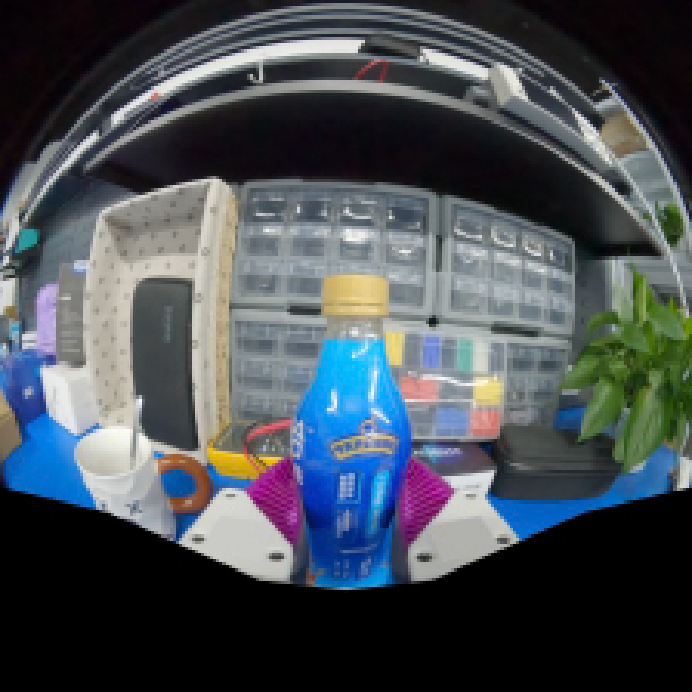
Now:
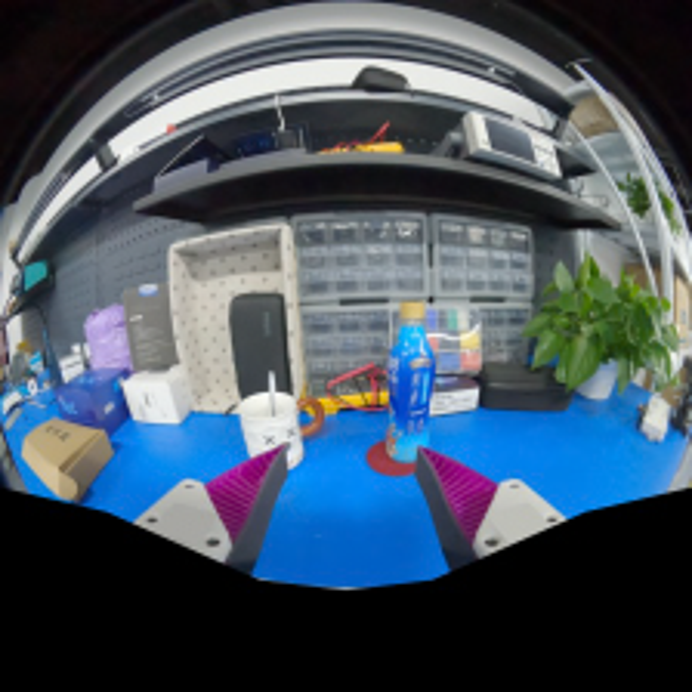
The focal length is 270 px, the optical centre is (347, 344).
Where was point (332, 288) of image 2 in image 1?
[281, 287]
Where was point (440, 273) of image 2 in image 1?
[450, 282]
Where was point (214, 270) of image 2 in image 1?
[143, 248]
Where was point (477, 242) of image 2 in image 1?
[505, 245]
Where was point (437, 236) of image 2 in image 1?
[449, 227]
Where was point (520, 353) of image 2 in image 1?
[548, 411]
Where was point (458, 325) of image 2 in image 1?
[472, 365]
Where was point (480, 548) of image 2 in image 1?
on the gripper
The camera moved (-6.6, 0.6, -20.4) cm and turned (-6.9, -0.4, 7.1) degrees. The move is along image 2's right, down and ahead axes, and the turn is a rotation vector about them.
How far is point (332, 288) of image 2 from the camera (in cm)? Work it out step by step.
Match in image 1: (281, 287)
Lens distortion: small
Without the rotation = (281, 287) rotated by (6.9, 0.4, -7.1) degrees = (272, 261)
Disparity in x = 272 − 332 = -60 px
Pixels from centre = 272 − 347 = -75 px
Depth = (focal length × move right − pixels from centre × move ahead) / disparity = (270 × (-6.6) − (-75) × (-20.4)) / (-60) = (-1782 − 1530) / (-60) = -3312 / (-60) = 55.2 cm
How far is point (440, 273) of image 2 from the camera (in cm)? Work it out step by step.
Match in image 1: (450, 282)
Lens distortion: too large to triangulate
Estimated depth ≈ 53.6 cm
